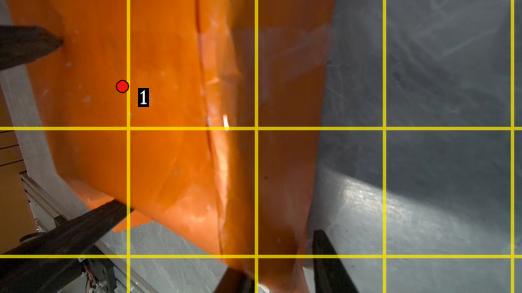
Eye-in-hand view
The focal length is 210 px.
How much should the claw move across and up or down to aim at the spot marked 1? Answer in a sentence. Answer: Pointing the fingers straight at the spot marked 1 calls for a shift of 6.0 cm left and 6.5 cm up.
